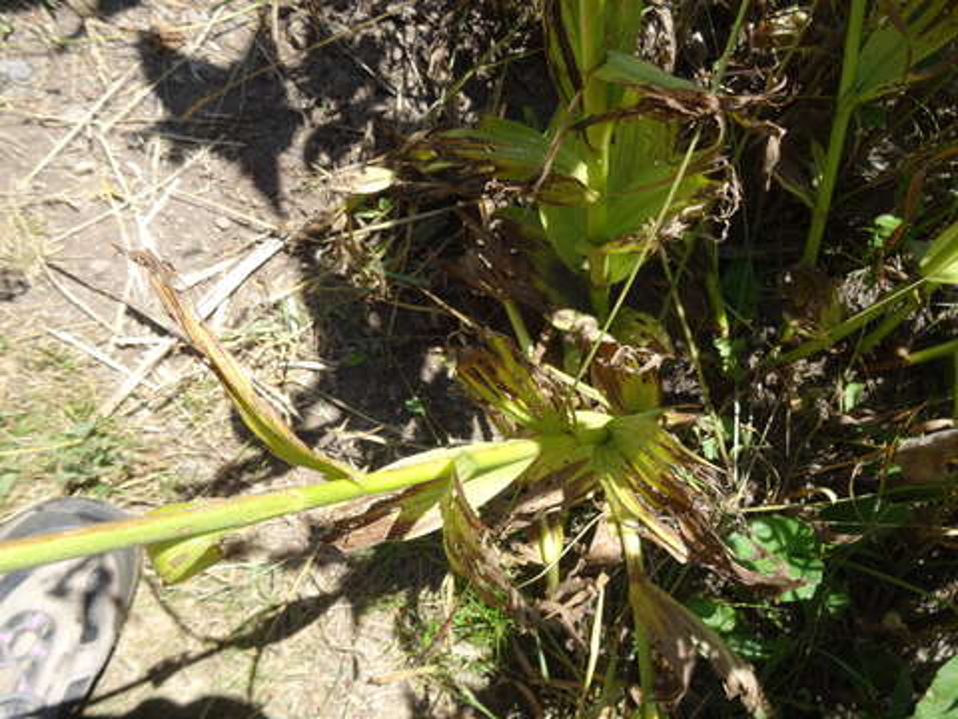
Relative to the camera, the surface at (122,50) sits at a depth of 0.66 m.
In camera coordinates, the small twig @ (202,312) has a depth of 0.65 m.
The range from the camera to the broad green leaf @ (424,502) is 0.52 m.
